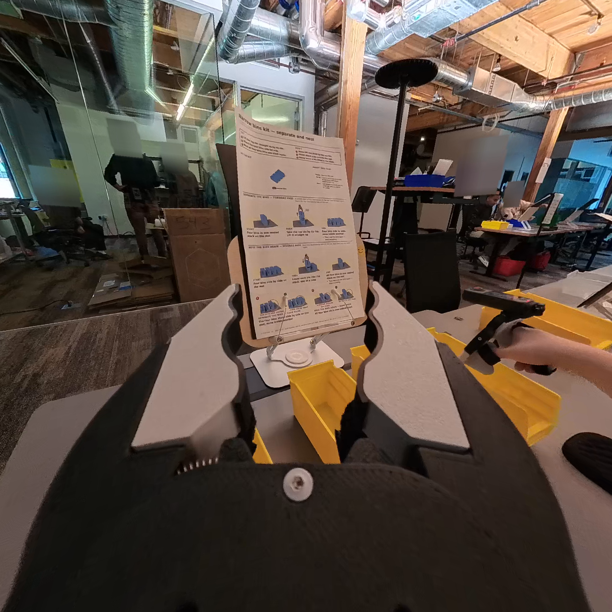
Comparing the spot at pixel (183, 518) and the instruction sheet at (298, 231), the more distant object is the instruction sheet at (298, 231).
The distance between the lens and the spot at pixel (256, 324) is 519 millimeters.
The camera is separated from the spot at pixel (156, 89) by 4345 millimeters.
Looking through the camera, the spot at pixel (492, 289) is about 3536 millimeters away.
The instruction sheet at (298, 231) and the spot at pixel (156, 89) are 5740 millimeters apart.
The spot at pixel (600, 335) has a depth from the camera of 810 millimeters.
The camera depth at the spot at pixel (359, 340) is 814 millimeters.
